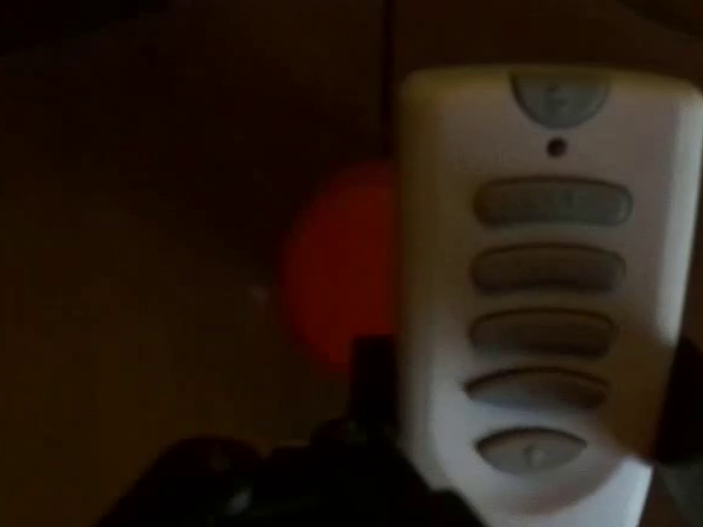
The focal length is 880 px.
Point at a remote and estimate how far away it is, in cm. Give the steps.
Location: (552, 272)
Opposite edges: (399, 319), (679, 327)
Apparent span = √((679 - 399)² + (327 - 319)²) = 280 px
Actual span ≈ 4.5 cm
Distance from the camera = focal length · actual span / apparent span = 880 · 4.5 / 280 = 14.1 cm
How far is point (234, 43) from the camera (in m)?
0.238
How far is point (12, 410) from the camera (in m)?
0.268
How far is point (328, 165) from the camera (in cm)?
24.3
